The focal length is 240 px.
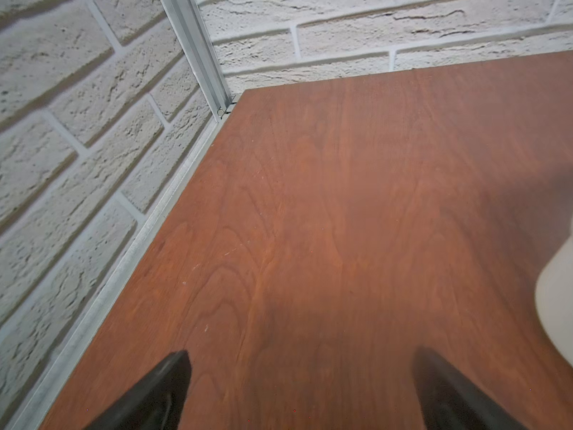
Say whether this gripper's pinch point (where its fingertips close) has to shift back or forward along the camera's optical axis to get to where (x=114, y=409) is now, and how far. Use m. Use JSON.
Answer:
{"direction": "back", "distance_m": 0.031}

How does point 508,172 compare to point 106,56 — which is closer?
point 508,172

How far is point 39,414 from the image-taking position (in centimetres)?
22.1

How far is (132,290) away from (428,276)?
0.836 ft

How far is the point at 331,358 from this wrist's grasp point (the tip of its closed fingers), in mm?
73

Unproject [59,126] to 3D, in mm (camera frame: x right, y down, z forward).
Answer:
(-207, -76, 240)

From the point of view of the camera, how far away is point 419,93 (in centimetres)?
30.2

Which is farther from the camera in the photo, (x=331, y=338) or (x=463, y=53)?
(x=463, y=53)

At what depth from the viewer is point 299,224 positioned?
226 mm

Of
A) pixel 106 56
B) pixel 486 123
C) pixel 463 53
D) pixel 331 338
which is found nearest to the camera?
pixel 331 338

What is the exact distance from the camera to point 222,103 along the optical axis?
455 mm

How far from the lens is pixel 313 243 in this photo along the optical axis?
0.21 m

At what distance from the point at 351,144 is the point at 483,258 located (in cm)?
16.9

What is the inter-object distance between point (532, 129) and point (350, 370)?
0.28 m

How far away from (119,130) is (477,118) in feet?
1.33

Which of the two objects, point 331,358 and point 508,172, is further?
point 508,172

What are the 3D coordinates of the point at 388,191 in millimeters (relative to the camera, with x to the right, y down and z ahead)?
(97, -20, 221)

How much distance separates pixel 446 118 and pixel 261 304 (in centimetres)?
27.3

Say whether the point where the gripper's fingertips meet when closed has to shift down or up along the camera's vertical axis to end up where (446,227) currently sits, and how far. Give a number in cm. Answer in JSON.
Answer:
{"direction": "up", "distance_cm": 4.2}

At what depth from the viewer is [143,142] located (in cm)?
32.7

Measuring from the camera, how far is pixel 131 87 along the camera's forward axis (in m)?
0.31

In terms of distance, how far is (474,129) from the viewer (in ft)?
0.79

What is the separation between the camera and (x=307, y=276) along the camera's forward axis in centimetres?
19.3

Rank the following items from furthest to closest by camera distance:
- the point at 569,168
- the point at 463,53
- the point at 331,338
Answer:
the point at 463,53 > the point at 569,168 > the point at 331,338

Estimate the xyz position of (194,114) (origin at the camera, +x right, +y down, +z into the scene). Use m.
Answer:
(-0.148, -0.153, 0.408)

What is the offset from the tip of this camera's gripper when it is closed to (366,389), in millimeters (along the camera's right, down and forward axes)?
(41, 47, 46)

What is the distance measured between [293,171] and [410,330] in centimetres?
18.5
